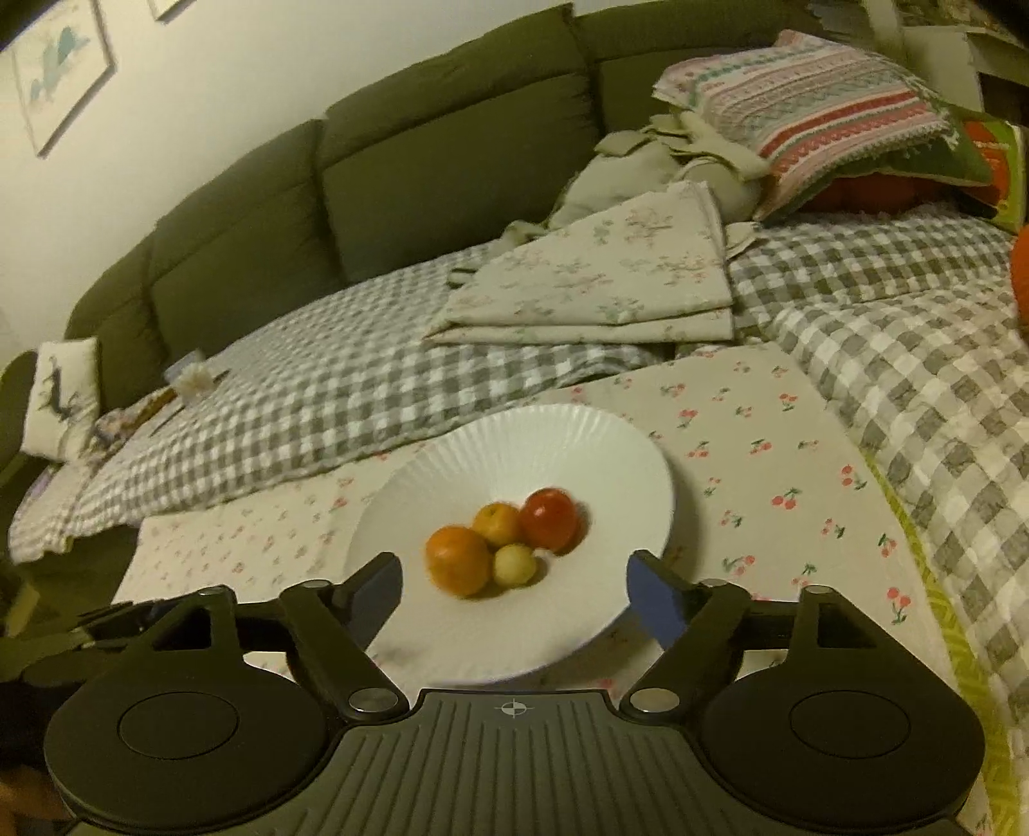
From the lens, the red fruit near (547, 519) is about 0.277 m away.
Out of the small yellow fruit near (514, 564) and the white ribbed plate near (580, 438), the one further from the camera is the white ribbed plate.
A gripper closing on the red fruit near (547, 519) needs an opening of about 0.040 m.
